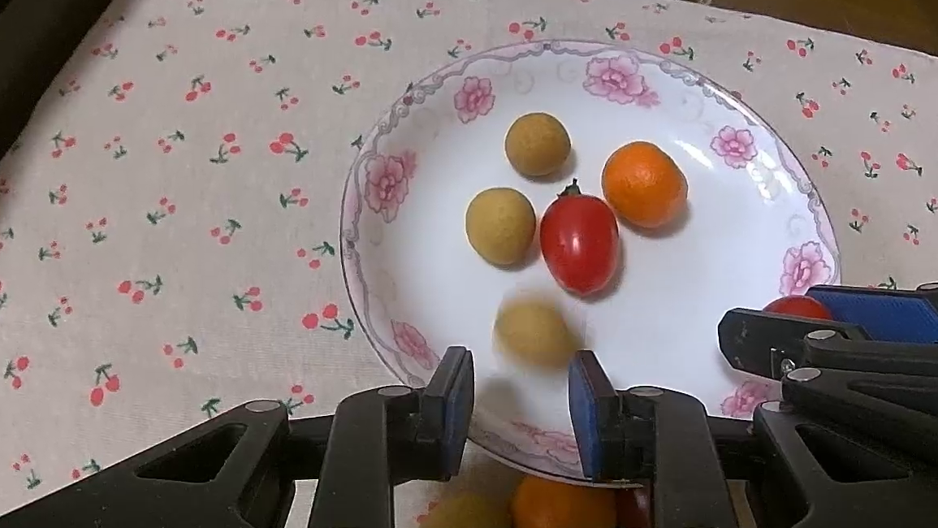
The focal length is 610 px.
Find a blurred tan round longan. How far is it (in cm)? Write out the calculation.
Location: (535, 332)
Endpoints: (516, 363), (555, 305)
Size in pixels = √((555 - 516)² + (363 - 305)²) = 70 px
Actual size ≈ 2.5 cm
Depth = focal length × actual size / size in pixels = 610 × 2.5 / 70 = 21.8 cm
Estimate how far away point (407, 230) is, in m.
0.23
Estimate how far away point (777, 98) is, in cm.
31.4
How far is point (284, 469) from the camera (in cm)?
9.0
